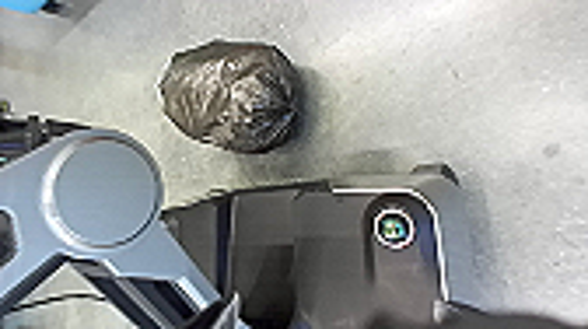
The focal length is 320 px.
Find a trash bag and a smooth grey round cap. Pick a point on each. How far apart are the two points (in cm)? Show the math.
Trash bag: pixel (229, 85), depth ≈ 68.2 cm
Smooth grey round cap: pixel (103, 187), depth ≈ 31.4 cm
Gap in the image plane ≈ 19.9 cm
Depth gap = 68.2 − 31.4 = 36.8 cm
Total distance = √(gap in the image plane² + depth gap²) = √(19.9² + 36.8²) = 41.8 cm
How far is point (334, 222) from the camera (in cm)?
47.8
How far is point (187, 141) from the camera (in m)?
1.08
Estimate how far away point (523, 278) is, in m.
0.57
